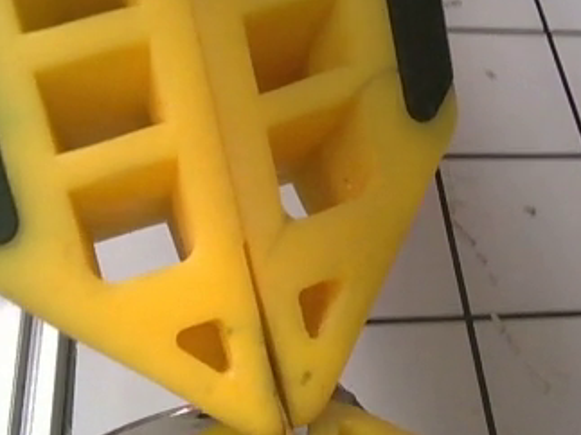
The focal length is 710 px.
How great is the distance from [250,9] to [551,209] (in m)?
0.381

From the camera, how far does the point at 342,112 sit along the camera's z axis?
7.3cm

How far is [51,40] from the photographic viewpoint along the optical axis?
2.39 inches

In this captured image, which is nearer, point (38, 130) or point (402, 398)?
point (38, 130)

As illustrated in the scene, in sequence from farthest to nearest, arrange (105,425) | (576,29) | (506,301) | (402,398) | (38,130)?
(576,29), (506,301), (402,398), (105,425), (38,130)

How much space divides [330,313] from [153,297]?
0.018m

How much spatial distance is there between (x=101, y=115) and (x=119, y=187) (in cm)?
1.0

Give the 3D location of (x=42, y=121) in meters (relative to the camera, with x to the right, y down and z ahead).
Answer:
(-0.022, -0.008, 0.062)

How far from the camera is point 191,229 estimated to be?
6.9 cm

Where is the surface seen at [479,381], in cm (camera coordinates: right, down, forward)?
(9.4, 8.2, 36.0)

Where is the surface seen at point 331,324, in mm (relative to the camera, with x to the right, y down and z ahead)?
(4, 11, 74)

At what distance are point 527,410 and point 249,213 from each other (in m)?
0.326

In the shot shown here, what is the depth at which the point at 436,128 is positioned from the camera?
0.073 meters

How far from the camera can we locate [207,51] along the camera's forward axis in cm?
6.5

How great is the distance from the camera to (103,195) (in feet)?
0.224

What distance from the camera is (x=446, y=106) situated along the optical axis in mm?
73

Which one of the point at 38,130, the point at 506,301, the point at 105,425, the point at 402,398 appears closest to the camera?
the point at 38,130

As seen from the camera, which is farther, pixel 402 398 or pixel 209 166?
pixel 402 398

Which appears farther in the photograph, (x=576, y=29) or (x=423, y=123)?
(x=576, y=29)

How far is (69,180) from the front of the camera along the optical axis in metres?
0.063

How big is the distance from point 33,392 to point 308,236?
0.295 m

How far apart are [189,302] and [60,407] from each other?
28.7cm

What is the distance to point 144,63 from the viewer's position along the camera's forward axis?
67 millimetres
